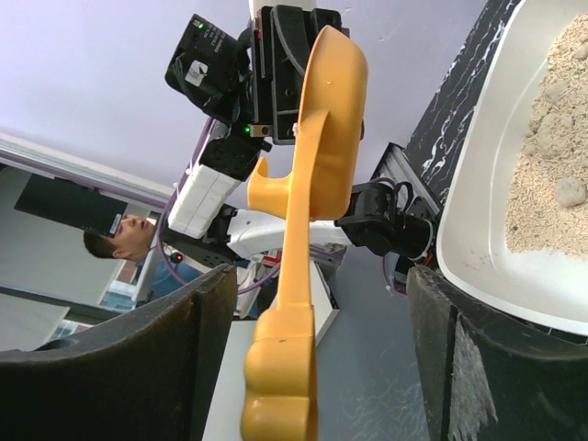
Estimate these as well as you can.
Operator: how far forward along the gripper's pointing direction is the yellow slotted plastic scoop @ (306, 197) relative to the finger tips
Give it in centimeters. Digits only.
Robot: 2.4
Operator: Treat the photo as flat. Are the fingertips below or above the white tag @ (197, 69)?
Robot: below
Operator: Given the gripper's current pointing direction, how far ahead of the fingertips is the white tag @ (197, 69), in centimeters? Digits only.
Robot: 25.4
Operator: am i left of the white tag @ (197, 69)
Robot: no
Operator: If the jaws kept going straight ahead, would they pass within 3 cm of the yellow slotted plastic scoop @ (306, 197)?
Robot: yes
